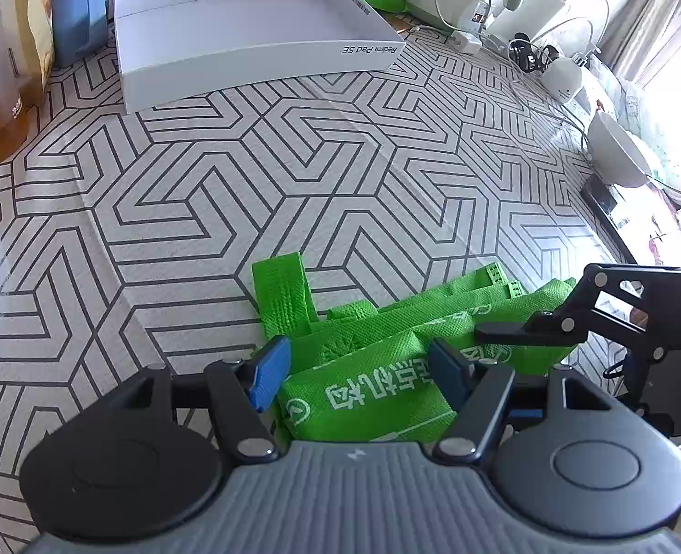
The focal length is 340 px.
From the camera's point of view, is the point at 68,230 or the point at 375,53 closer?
the point at 68,230

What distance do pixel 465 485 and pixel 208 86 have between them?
291 millimetres

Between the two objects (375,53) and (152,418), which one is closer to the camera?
(152,418)

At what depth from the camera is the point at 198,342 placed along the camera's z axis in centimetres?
16.2

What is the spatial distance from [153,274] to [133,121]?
0.132 metres

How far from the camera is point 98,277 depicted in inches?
6.16

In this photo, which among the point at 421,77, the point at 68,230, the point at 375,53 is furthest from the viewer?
the point at 421,77

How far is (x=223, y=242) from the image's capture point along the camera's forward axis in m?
0.189

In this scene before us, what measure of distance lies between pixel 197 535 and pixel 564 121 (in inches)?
25.71

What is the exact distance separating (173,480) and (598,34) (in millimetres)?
2489

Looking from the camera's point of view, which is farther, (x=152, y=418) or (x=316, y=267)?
(x=316, y=267)

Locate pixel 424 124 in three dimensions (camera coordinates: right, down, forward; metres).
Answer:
(0.079, -0.146, 0.298)

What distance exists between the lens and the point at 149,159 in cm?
19.6

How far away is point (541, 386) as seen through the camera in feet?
0.268

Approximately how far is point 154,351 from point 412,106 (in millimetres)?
306

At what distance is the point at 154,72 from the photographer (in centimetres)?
18.6

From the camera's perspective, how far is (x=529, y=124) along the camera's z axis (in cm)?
39.0

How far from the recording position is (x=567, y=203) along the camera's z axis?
0.330 metres

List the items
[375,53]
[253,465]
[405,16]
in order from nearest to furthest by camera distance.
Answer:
[253,465] → [375,53] → [405,16]

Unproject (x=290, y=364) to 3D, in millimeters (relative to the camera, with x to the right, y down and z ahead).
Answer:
(-23, 40, 154)

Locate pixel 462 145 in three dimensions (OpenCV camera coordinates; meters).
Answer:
(0.118, -0.129, 0.303)

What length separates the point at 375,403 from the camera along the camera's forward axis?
136mm

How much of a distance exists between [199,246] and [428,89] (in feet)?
0.997
